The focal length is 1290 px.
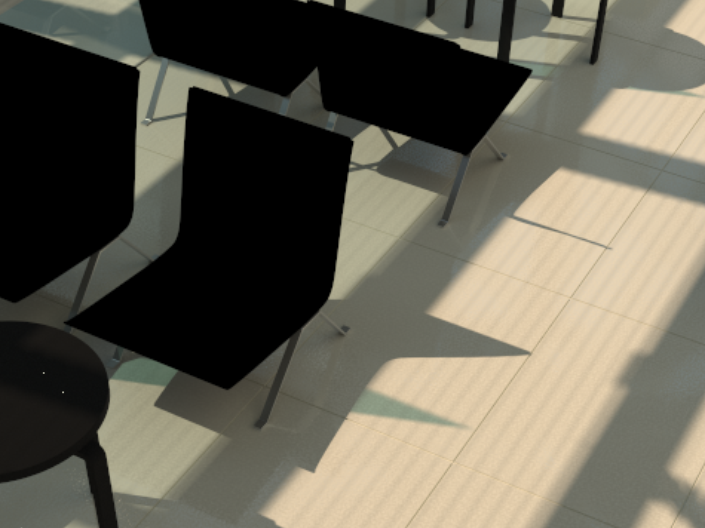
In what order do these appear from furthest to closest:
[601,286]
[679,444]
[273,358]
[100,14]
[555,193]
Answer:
[100,14]
[555,193]
[601,286]
[273,358]
[679,444]

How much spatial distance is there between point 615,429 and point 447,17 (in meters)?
3.29

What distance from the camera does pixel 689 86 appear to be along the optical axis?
6.98m

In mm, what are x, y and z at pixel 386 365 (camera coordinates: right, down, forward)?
(136, 404, 5170)

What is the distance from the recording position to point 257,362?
4677 millimetres

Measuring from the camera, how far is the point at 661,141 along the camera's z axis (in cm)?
655

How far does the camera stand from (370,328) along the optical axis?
5.35 m

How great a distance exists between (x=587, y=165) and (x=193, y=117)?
2131 millimetres

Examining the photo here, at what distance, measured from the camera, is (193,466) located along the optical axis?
4696 mm

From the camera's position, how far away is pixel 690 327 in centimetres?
541

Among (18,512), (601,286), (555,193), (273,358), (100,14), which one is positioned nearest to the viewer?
(18,512)

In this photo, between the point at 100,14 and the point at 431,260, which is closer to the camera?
the point at 431,260

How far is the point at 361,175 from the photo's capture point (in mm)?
6245

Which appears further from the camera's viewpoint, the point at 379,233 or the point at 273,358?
the point at 379,233

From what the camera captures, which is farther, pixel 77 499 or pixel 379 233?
pixel 379 233

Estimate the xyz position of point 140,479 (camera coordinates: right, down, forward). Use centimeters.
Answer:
(-77, 78, 464)

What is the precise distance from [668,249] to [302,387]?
1863mm

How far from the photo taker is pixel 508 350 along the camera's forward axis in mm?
5260

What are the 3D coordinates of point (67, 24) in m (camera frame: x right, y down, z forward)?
(-1.33, -1.09, 6.40)

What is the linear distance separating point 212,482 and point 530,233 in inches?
80.3

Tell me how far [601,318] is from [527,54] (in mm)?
2207

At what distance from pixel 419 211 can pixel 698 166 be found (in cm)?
142

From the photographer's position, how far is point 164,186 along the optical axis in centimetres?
613
